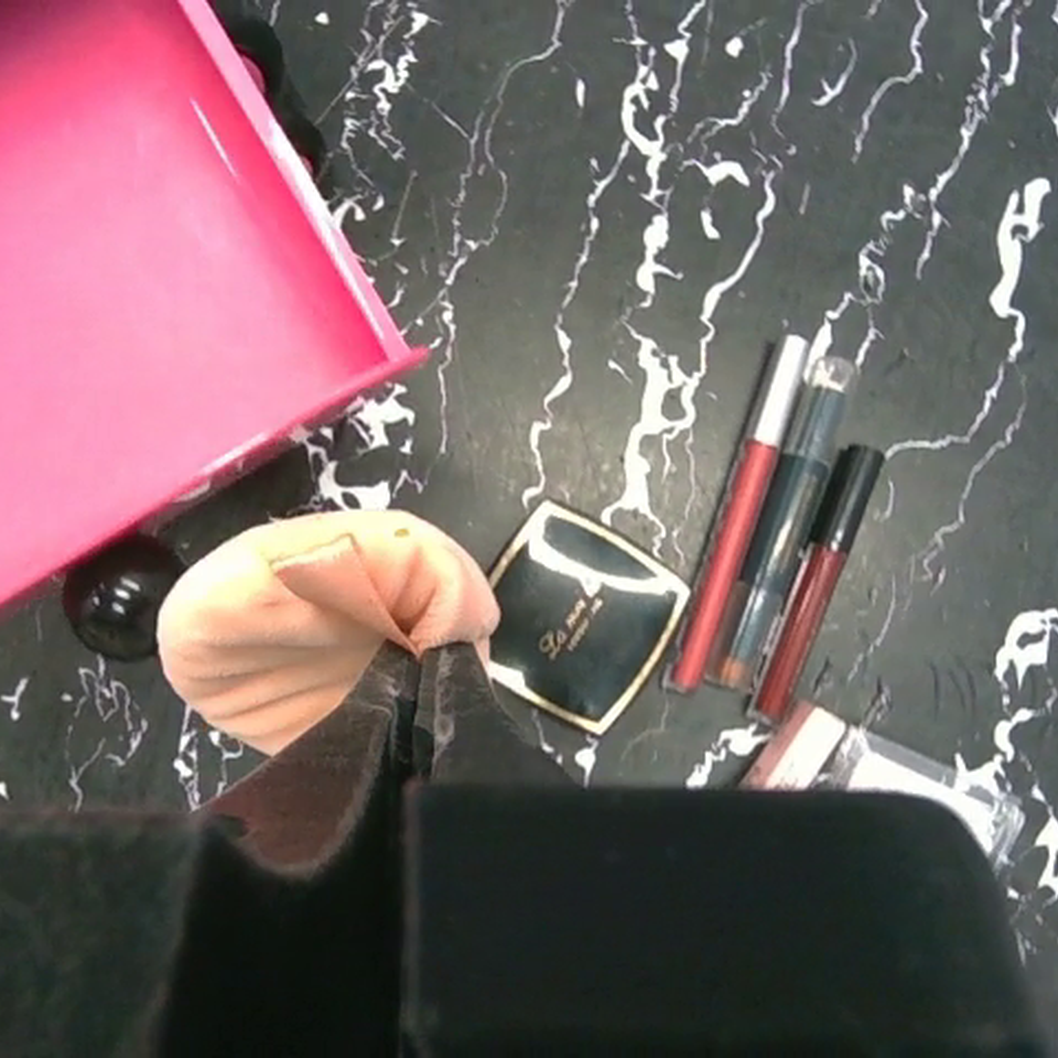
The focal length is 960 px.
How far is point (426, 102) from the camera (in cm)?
35.8
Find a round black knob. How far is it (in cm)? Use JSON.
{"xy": [124, 578], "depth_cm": 24.5}
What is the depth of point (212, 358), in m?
0.237
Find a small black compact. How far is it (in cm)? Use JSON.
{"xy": [591, 600], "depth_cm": 34.7}
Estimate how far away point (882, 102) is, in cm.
34.9
